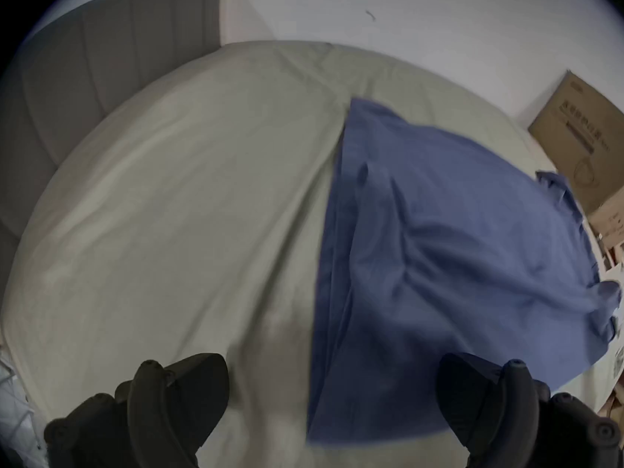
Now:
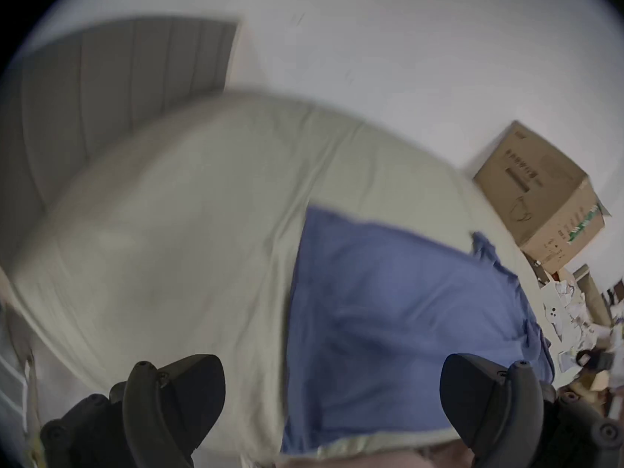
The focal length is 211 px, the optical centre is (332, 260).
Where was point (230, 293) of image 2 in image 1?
hidden
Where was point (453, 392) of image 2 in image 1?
on the gripper
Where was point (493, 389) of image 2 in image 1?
on the gripper
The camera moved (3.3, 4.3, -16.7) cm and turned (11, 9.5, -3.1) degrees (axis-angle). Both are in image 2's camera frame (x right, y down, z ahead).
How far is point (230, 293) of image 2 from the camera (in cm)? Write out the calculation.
In image 1: hidden, so can't triangulate
Depth ≈ 23.2 cm
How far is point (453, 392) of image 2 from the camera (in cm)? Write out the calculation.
In image 1: it moves with the camera, so can't triangulate
Depth ≈ 7.0 cm
